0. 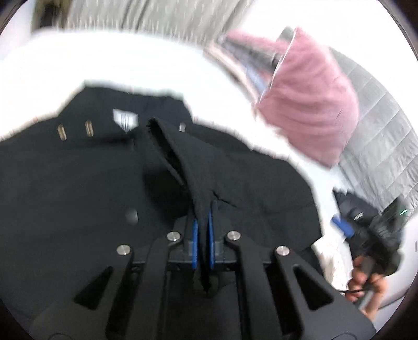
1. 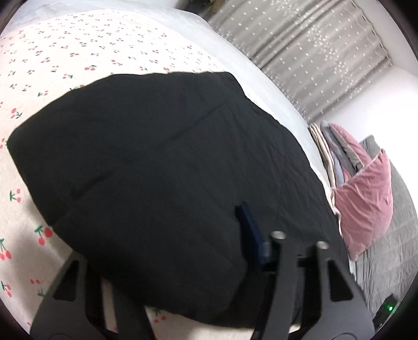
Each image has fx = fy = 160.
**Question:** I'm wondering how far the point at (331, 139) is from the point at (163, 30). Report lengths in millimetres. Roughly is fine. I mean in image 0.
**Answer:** It's about 2134 millimeters.

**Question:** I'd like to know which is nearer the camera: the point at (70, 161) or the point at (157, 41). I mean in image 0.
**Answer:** Going with the point at (70, 161).

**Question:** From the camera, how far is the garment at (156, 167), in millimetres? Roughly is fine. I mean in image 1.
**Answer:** The garment at (156, 167) sits about 100 millimeters away.

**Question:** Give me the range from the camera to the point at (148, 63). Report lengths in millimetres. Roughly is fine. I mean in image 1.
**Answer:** It's roughly 201 millimeters from the lens.

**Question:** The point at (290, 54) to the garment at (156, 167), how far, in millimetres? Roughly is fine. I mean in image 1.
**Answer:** approx 2376 millimeters

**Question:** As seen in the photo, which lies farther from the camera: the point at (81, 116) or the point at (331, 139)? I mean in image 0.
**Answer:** The more distant is the point at (331, 139).

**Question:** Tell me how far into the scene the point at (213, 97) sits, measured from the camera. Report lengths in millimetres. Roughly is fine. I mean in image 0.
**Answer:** Around 489 millimeters.

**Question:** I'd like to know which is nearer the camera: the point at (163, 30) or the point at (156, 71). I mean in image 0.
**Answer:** The point at (156, 71) is the nearer one.

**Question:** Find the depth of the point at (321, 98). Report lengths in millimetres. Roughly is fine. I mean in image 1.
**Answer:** Maybe 1752 millimeters.

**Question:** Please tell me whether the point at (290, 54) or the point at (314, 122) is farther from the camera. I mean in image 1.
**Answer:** The point at (314, 122) is further.

